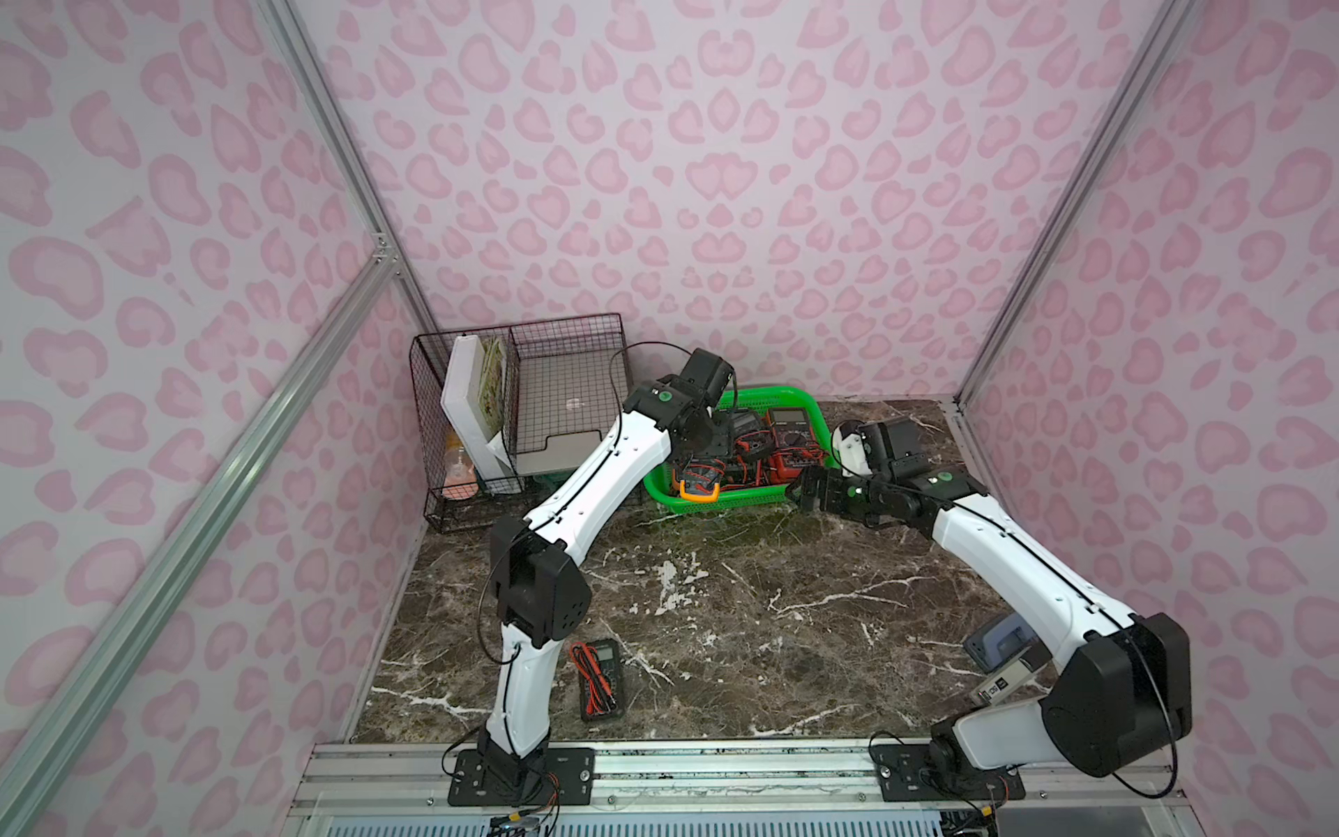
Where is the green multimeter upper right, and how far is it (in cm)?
(754, 440), 97.7 cm
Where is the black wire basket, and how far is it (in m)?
(492, 406), 0.976 m
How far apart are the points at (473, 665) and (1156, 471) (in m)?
1.11
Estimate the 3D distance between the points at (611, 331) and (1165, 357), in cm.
92.2
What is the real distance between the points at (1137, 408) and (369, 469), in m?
1.27
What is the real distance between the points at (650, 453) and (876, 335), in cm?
75.3
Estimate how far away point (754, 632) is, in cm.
88.7
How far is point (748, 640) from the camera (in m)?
0.88
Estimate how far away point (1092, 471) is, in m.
0.90
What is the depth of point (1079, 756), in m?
0.45
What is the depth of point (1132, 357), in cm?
81.8
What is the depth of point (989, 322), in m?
1.12
